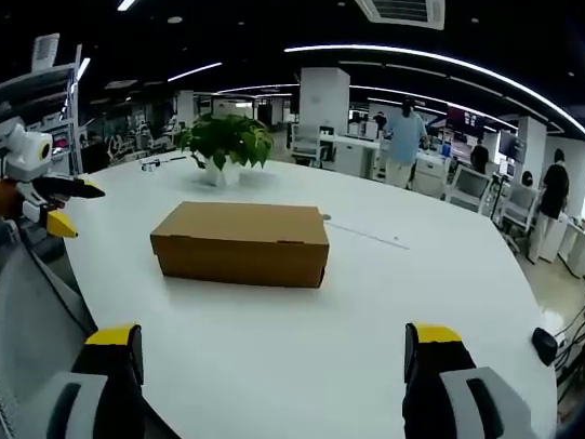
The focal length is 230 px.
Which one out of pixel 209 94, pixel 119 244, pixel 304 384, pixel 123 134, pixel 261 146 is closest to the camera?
pixel 304 384

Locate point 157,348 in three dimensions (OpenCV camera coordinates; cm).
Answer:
(-18.0, 17.6, 23.3)

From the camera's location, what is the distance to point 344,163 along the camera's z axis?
10.692 feet

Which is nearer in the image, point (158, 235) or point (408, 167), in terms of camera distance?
point (158, 235)

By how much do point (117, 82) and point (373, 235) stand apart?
691.4cm

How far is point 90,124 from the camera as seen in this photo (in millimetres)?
3823

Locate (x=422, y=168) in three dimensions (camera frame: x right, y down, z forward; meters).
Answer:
(1.695, -0.672, 2.575)

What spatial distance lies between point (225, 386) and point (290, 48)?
5019mm

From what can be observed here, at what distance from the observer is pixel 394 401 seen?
0.628ft

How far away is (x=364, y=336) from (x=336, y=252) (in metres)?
0.226

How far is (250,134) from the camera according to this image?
75.5 centimetres

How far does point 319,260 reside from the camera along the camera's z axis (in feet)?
1.171

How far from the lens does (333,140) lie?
3284 millimetres

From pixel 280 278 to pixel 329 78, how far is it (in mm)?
6015

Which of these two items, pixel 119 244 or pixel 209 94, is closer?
pixel 119 244

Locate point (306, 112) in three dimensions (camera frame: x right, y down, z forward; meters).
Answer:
(0.413, -2.813, 5.571)

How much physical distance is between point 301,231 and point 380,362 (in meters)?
0.238

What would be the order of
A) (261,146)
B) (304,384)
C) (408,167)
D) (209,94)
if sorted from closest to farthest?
(304,384) < (261,146) < (408,167) < (209,94)

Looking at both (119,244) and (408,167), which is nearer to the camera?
(119,244)

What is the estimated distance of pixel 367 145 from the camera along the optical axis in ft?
10.168

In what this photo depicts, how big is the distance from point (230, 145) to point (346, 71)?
6091 mm

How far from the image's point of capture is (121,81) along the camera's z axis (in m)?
3.936

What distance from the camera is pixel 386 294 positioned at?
375 mm
